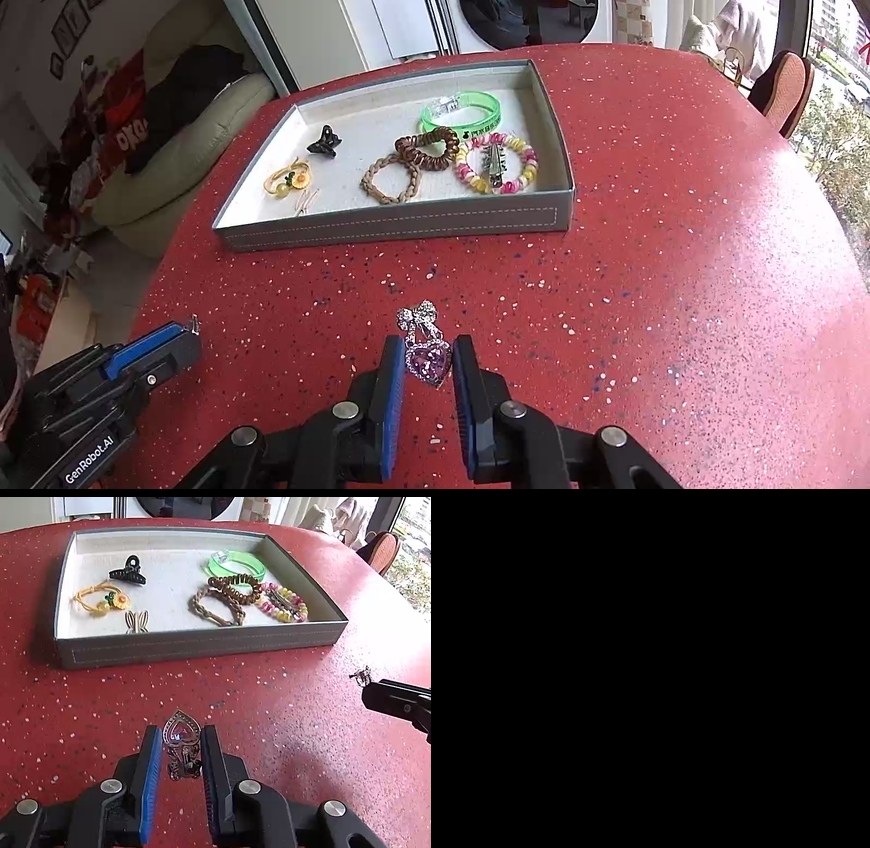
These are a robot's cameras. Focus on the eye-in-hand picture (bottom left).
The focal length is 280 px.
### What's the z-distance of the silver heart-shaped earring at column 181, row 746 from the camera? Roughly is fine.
12 centimeters

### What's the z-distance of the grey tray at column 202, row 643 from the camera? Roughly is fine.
23 centimeters

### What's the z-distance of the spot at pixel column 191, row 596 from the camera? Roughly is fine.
30 centimeters

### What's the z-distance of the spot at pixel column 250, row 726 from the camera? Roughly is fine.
21 centimeters

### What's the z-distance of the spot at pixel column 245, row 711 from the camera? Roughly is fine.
22 centimeters

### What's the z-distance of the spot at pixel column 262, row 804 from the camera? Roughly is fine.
7 centimeters

